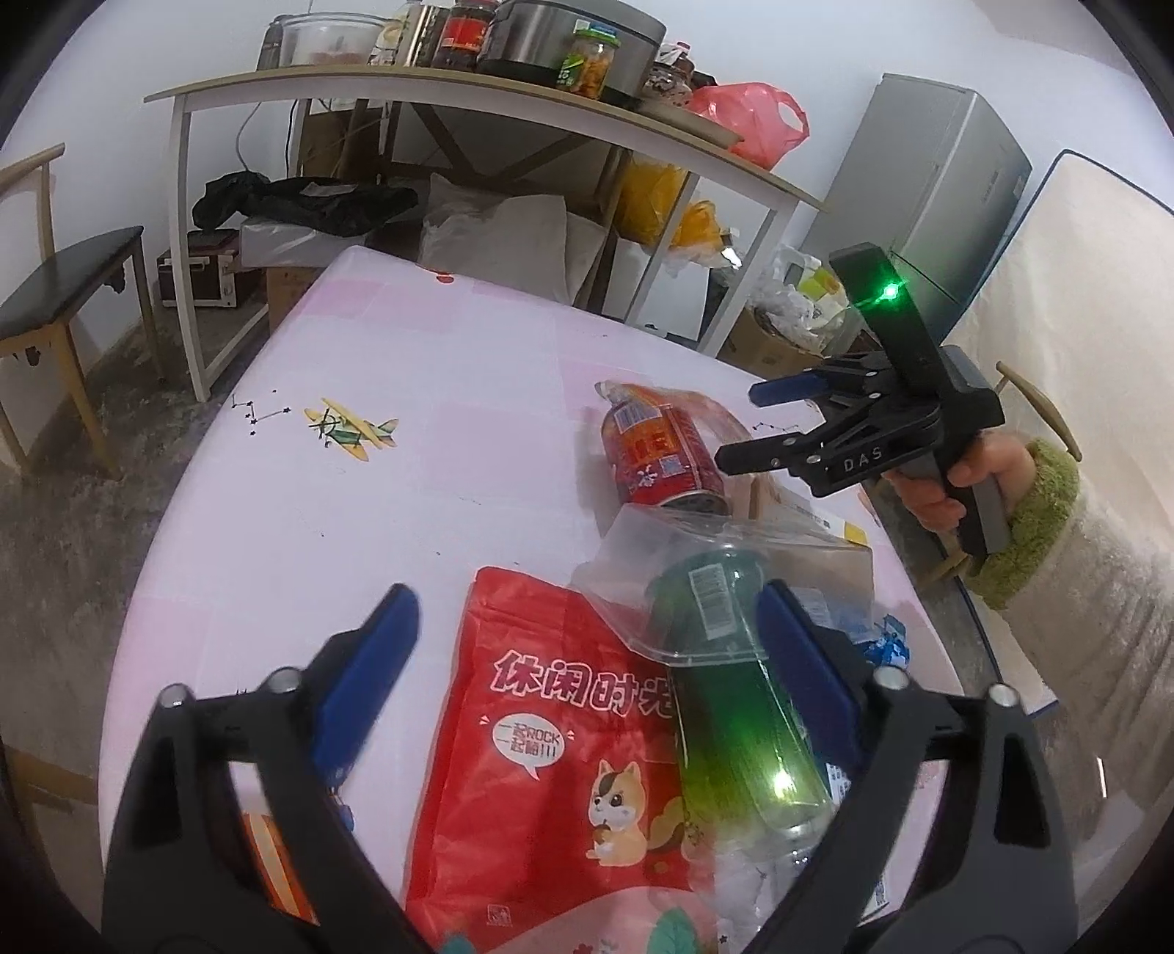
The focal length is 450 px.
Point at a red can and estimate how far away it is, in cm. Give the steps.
Position in the image: (654, 456)
Endpoints: (615, 478), (705, 447)
Span in the image = √((705 - 615)² + (478 - 447)²) = 95 px
Actual span ≈ 5.9 cm
Distance from the camera = focal length · actual span / span in the image = 450 · 5.9 / 95 = 27.9 cm
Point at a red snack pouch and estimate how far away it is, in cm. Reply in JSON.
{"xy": [558, 749], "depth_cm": 17.4}
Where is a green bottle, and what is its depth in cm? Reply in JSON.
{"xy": [734, 705], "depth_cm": 16.1}
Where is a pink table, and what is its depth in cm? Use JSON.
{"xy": [367, 478], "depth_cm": 25.3}
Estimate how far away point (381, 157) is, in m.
1.27
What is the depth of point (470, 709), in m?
0.17
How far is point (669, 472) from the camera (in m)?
0.26
